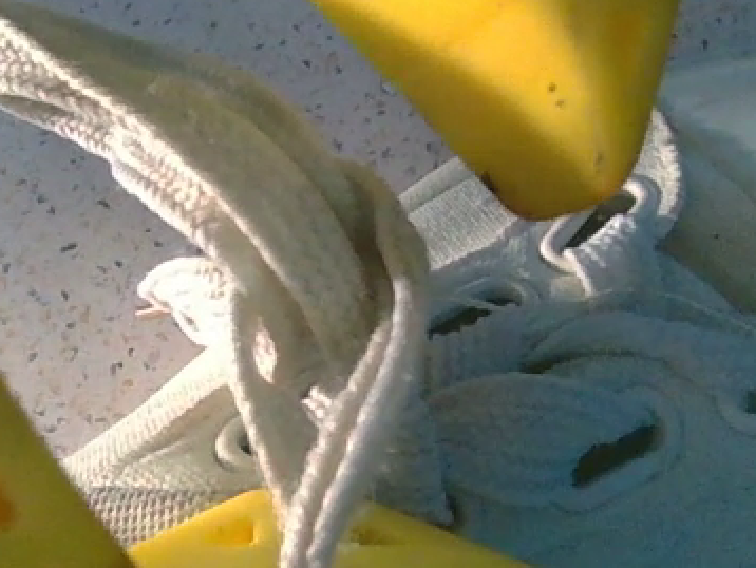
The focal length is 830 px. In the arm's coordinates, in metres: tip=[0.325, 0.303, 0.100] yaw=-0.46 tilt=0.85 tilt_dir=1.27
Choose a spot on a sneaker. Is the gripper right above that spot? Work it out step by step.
Sneaker: at (681, 406)
Spot straight below the gripper: (304, 537)
Error right in the image ≈ 0.049 m
Error up in the image ≈ 0.018 m
Image right, in the arm's axes = (cos(yaw), sin(yaw)) = (cos(-0.46), sin(-0.46)) = (0.896, -0.444)
Image up, in the arm's axes = (-sin(yaw), cos(yaw)) = (0.444, 0.896)
Move = error right × image right + error up × image up = 0.049 × (0.896, -0.444) + 0.018 × (0.444, 0.896) = (0.052, -0.006) m
Goal = tip + move = (0.325, 0.303) + (0.052, -0.006) = (0.377, 0.297) m
Length of the move = √(0.052² + (-0.006)²) = 0.052 m
Lined up (within 0.02 m)? 0.052 ≥ 0.02, so no
